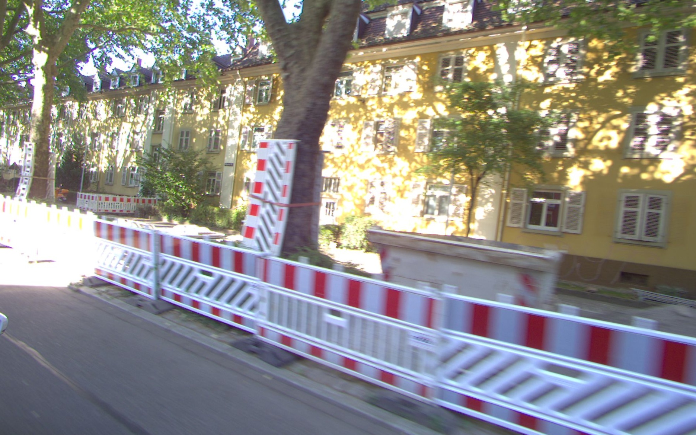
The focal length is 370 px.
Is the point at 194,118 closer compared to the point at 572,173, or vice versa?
the point at 572,173

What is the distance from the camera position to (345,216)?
64.1 feet

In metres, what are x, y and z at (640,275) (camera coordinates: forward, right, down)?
(13.02, 10.50, 2.02)

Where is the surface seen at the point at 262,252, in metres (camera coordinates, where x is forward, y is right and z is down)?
(6.54, -1.53, 0.60)

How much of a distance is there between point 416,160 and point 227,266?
1442 cm

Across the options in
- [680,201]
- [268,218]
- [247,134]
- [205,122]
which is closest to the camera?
[268,218]

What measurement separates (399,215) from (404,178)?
1772 mm

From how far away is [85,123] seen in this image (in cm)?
3628

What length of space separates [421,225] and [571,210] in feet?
19.9

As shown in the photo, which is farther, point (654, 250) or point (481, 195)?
point (481, 195)

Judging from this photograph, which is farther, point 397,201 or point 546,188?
point 397,201

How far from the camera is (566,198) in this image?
14.2 meters

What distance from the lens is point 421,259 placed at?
390cm

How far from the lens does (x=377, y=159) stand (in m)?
18.8

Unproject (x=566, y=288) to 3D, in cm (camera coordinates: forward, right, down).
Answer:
(1194, 719, 224)

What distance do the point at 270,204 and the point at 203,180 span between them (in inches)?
722

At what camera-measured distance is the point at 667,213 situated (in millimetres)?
12676

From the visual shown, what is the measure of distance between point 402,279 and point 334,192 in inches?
703

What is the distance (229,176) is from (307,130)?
19.4m

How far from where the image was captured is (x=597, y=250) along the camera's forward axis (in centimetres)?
1362

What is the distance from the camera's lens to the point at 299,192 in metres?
6.54

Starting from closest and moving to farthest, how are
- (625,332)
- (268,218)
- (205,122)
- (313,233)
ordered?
(625,332)
(268,218)
(313,233)
(205,122)

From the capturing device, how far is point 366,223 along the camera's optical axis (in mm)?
16043
